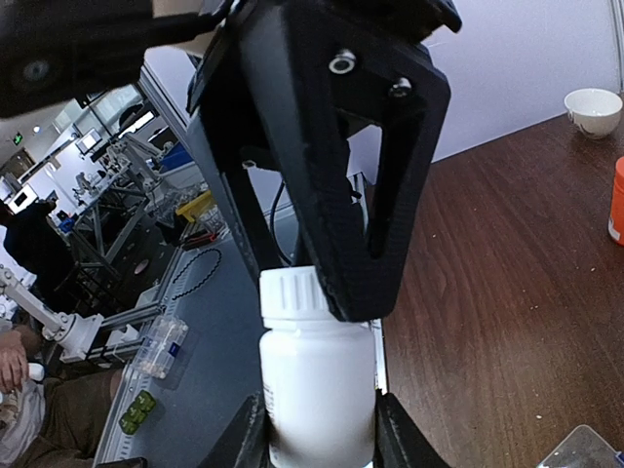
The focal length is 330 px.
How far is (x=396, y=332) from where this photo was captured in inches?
15.87

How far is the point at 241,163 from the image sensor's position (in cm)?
10.6

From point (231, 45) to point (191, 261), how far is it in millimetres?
800

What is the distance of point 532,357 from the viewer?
0.940 feet

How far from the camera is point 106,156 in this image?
3.379 metres

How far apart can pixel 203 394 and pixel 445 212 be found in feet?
1.619

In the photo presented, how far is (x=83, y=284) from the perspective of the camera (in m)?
2.340

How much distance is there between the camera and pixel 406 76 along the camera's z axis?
0.263ft

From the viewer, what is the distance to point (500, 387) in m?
0.284

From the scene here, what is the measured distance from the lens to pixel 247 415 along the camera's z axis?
7.7 centimetres

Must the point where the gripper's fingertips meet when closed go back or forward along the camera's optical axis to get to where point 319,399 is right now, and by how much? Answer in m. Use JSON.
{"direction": "back", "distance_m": 0.019}

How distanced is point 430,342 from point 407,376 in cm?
5.1

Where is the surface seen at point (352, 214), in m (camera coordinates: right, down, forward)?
(0.008, -0.004, 0.073)

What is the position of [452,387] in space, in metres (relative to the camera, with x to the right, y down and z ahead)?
(0.149, 0.170, 0.313)

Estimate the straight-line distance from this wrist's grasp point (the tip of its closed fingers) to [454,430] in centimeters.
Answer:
27.6

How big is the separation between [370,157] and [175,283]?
0.556 metres

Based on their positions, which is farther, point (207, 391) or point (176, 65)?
point (176, 65)

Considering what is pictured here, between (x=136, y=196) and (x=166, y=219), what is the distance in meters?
3.548

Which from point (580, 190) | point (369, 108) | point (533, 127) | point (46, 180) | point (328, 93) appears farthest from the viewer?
point (46, 180)

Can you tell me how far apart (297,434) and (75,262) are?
2847 millimetres

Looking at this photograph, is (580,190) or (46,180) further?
(46,180)

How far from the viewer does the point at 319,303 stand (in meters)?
0.078

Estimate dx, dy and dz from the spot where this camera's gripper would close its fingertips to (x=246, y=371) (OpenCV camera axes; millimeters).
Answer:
(-109, 159, 374)

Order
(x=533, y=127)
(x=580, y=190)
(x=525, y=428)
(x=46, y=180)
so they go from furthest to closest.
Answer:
(x=46, y=180) → (x=533, y=127) → (x=580, y=190) → (x=525, y=428)

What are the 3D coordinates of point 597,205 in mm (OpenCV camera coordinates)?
(410, -39, 361)

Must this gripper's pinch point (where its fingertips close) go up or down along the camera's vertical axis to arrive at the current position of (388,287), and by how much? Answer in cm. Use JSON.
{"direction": "up", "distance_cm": 4.1}

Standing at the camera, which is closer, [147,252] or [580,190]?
[580,190]
